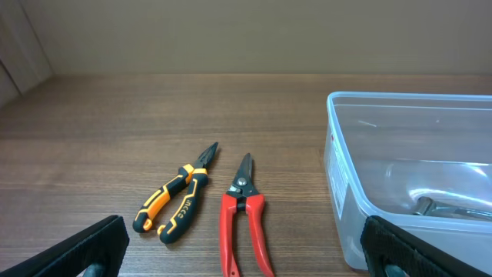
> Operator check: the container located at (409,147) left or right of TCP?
Right.
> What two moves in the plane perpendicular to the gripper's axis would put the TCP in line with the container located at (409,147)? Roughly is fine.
219 millimetres to the right, 84 millimetres down.
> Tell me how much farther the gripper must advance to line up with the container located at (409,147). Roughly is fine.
224 millimetres.
